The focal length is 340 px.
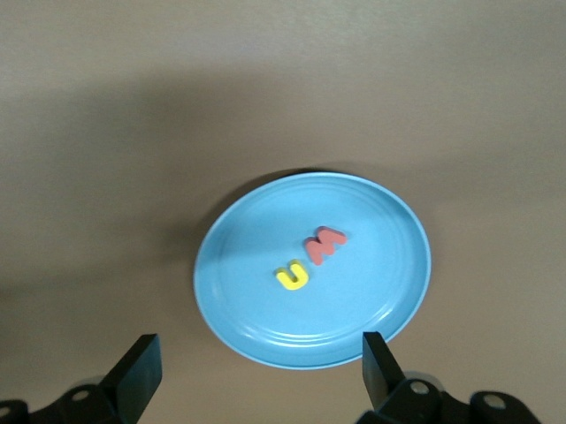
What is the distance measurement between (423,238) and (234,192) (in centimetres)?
15.7

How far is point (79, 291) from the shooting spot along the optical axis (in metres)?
0.301

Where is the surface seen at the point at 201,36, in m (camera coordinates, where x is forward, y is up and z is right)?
(0.226, 0.118, -0.056)

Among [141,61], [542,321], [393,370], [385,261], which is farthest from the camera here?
[542,321]

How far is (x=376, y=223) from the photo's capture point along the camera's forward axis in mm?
287

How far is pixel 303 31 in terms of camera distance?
0.751 feet

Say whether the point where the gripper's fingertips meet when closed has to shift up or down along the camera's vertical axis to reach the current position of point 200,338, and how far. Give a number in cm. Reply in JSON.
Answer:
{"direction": "down", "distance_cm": 6.3}

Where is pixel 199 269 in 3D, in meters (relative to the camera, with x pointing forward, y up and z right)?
(0.275, -0.045, -0.069)

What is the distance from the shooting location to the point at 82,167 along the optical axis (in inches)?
10.08

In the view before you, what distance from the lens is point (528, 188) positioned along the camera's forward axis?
29.1 cm

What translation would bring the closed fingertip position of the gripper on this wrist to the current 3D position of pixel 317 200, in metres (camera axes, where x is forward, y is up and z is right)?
(0.112, 0.070, 0.037)

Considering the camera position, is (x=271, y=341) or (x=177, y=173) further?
(x=271, y=341)

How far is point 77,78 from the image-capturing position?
231 mm

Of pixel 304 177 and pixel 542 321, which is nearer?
pixel 304 177

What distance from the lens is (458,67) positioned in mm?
246

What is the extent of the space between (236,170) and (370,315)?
188 mm

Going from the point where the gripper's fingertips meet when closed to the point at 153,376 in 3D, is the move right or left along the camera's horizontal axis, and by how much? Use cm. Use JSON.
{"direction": "left", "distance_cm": 4.4}

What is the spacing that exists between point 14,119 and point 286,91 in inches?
7.57

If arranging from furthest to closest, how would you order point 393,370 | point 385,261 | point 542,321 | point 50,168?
point 542,321
point 385,261
point 50,168
point 393,370

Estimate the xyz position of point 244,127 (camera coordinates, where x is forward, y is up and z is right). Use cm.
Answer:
(25.3, 6.3, -3.0)

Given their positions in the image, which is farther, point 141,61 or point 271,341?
point 271,341

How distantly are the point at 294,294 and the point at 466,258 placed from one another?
0.163 meters

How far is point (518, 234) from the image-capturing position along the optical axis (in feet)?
1.016

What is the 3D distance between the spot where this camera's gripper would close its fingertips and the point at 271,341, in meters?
0.175

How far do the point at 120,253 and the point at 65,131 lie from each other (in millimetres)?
105

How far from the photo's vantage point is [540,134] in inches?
10.68

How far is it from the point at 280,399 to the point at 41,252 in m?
0.282
